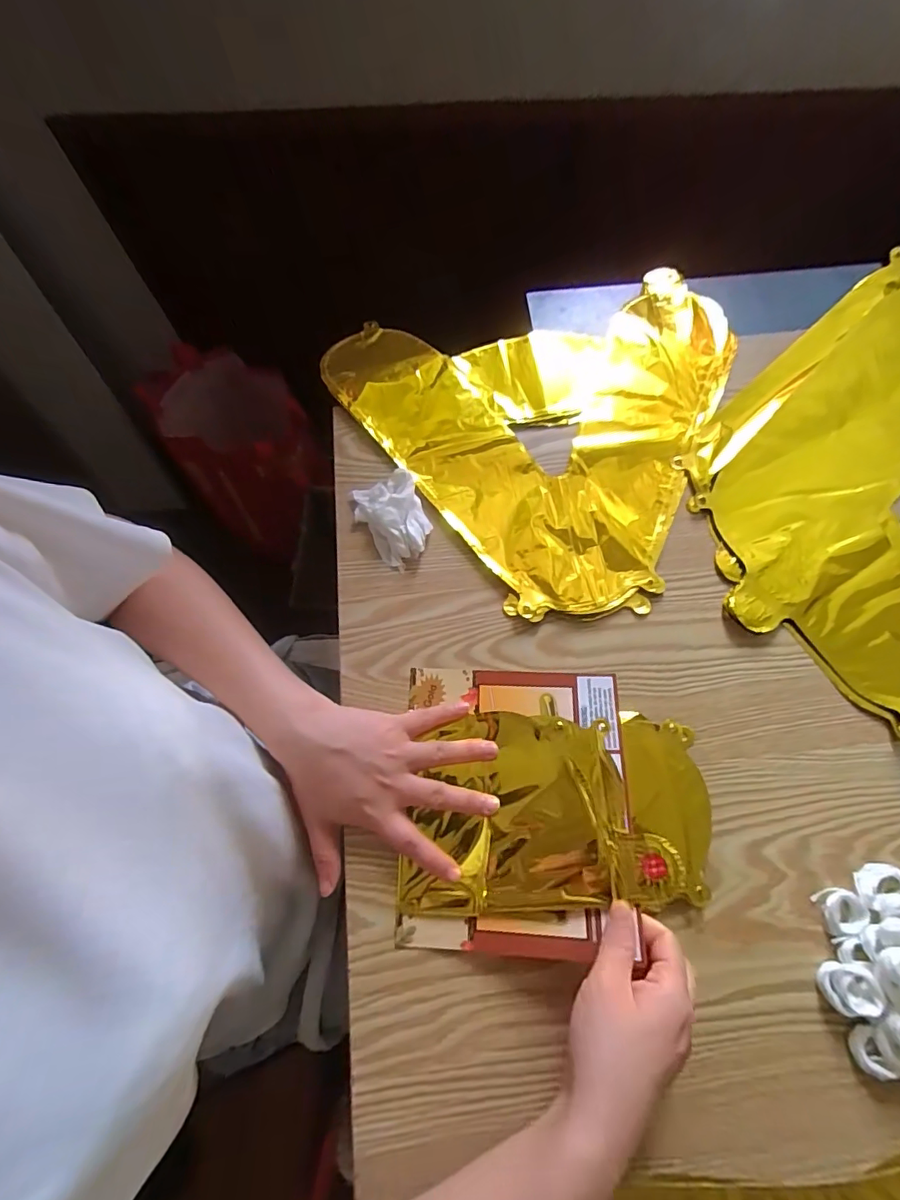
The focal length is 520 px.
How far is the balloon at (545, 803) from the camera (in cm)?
37.0
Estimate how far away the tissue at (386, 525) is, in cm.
44.5
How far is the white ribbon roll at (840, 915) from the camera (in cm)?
35.3
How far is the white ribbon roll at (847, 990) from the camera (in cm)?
33.4
